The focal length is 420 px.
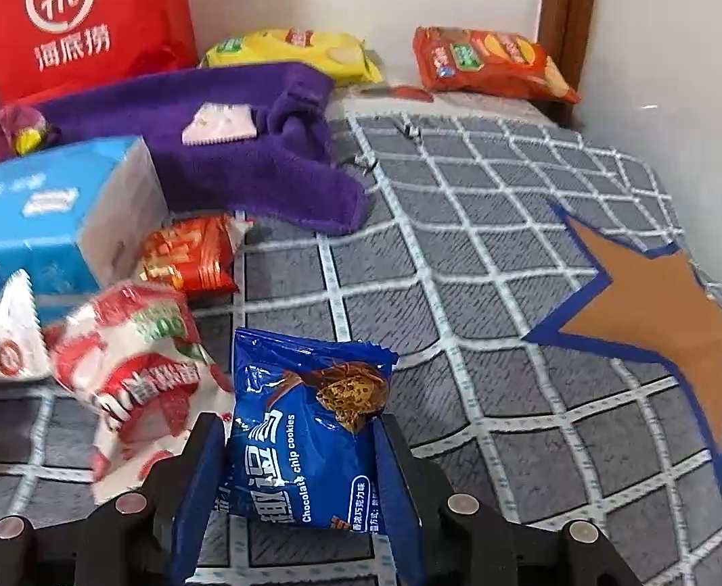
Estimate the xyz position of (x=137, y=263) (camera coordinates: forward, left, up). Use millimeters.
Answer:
(177, 105, 15)

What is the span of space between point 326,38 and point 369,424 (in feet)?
1.404

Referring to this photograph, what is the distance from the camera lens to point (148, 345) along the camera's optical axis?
124 mm

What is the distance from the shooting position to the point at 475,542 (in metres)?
0.062

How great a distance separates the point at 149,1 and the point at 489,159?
0.332m

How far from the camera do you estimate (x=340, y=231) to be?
0.683ft

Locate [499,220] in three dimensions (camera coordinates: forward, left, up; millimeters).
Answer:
(229, -81, 42)

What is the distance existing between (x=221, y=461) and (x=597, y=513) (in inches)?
4.89

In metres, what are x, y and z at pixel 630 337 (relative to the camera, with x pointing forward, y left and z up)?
(0.171, -0.132, -0.019)

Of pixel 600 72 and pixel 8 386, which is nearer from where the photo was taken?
pixel 8 386

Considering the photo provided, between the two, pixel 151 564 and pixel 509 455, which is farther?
pixel 509 455

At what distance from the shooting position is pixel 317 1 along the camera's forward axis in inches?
16.04

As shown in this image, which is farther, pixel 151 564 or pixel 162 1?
pixel 162 1

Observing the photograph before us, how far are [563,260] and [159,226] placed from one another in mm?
221

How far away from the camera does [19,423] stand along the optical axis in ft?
0.399

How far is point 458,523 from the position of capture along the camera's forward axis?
2.67 inches

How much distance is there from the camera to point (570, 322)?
175mm

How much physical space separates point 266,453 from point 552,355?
12.5 centimetres

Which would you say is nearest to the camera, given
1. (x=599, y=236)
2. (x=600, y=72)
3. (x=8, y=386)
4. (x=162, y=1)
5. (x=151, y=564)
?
(x=151, y=564)

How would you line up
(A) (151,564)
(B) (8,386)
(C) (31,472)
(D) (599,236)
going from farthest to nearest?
(D) (599,236)
(B) (8,386)
(C) (31,472)
(A) (151,564)

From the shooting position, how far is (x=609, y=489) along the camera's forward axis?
11.9 cm

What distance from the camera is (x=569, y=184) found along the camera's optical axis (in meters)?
0.274

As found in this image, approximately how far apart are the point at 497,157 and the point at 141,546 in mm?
306
